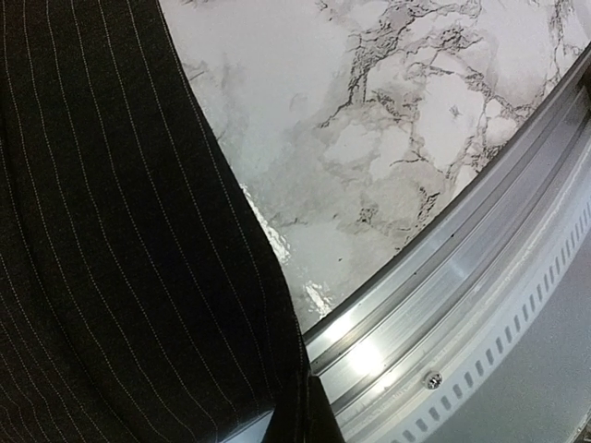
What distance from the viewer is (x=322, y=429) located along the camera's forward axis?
0.062 m

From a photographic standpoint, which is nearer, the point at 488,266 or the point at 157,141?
the point at 157,141

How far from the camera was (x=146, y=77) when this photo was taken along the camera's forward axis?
0.098 metres

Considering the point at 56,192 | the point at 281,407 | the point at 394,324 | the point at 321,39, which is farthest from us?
the point at 394,324

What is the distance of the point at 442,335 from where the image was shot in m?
0.154

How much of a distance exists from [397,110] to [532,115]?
11.6cm

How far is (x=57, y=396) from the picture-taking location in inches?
3.83

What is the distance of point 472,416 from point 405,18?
0.260 meters

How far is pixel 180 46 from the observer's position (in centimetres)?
10.2

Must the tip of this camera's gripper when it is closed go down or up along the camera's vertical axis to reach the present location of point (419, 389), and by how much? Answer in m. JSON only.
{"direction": "down", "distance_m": 0.040}

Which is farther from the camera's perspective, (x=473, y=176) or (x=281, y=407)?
(x=473, y=176)

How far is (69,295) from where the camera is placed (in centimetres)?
9.9

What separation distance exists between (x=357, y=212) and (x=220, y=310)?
0.069m

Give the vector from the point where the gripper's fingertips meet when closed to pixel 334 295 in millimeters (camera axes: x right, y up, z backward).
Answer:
(13, 24, -38)

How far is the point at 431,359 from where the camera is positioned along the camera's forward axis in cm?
15.4

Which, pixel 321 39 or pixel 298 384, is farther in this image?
pixel 321 39

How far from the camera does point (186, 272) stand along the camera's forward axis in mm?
112

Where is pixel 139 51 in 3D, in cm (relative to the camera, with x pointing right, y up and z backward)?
(-6.2, 6.8, -9.6)

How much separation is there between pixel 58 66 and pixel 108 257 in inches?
3.22

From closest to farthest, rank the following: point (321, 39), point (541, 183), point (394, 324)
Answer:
point (321, 39) < point (394, 324) < point (541, 183)

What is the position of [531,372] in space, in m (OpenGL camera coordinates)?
(0.196, -0.123, -0.195)

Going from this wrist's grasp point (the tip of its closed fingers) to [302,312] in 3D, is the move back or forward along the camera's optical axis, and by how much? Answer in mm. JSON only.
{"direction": "forward", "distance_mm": 34}

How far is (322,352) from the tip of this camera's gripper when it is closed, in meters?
0.042

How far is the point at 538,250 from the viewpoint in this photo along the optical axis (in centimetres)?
17.4

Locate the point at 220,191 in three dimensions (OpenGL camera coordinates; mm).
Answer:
(-30, 13, -112)

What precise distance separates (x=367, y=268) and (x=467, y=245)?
0.208 feet

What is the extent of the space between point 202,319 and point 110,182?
6.4 cm
